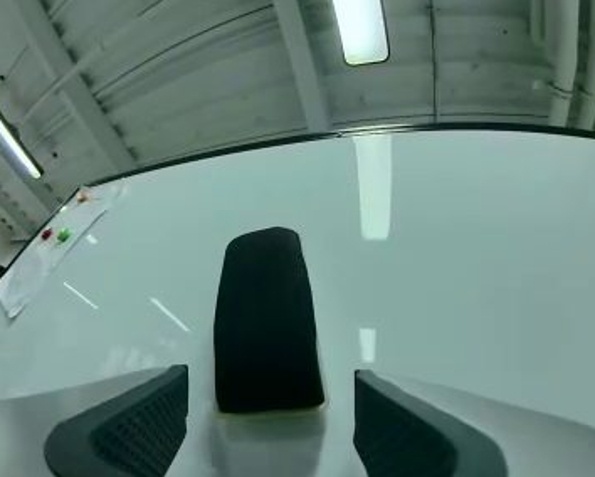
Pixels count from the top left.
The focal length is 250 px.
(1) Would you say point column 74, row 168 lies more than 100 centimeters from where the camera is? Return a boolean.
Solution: True
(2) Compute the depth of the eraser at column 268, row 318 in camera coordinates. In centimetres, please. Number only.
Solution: 11.9
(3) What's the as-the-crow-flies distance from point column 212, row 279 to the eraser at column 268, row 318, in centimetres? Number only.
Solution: 9.3
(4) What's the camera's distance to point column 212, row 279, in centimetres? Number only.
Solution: 19.5
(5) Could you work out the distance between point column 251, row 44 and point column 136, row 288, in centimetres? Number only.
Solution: 147.4
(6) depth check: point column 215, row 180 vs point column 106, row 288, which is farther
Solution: point column 215, row 180
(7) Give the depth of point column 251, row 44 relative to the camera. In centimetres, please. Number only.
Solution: 117.6
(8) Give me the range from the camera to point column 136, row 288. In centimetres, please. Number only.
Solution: 20.7
